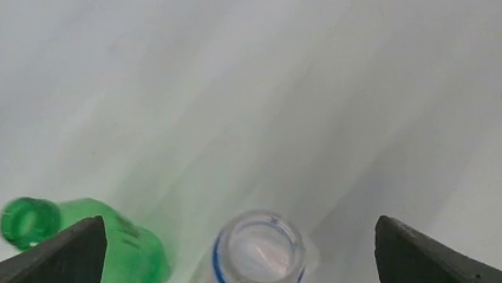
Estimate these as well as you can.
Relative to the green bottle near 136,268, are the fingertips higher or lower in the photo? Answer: higher
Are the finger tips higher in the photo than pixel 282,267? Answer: yes
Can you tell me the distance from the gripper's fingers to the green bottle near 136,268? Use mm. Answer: 195 mm
